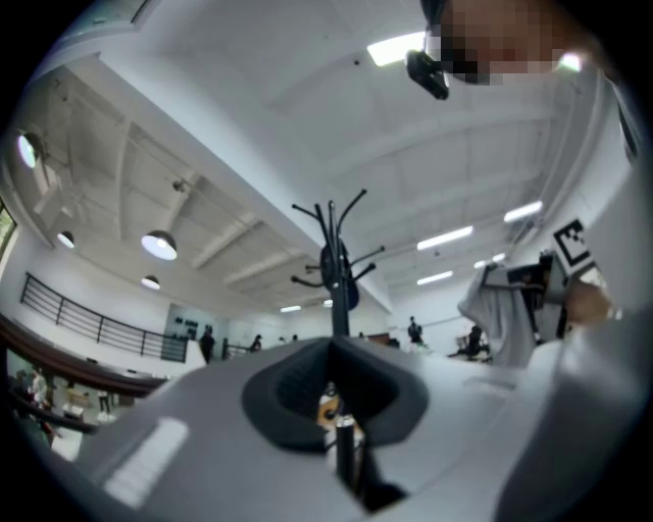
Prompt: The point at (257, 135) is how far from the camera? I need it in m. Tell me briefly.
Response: 1.16 m, roughly.

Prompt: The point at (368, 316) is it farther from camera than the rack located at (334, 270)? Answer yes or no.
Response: Yes.

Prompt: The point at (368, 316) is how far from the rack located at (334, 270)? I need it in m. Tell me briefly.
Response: Close to 6.22 m.

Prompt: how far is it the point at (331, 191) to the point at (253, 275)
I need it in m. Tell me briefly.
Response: That's roughly 4.08 m.

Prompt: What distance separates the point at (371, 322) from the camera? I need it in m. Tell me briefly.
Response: Its depth is about 5.88 m.

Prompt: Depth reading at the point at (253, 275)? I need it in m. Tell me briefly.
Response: Maybe 5.10 m.

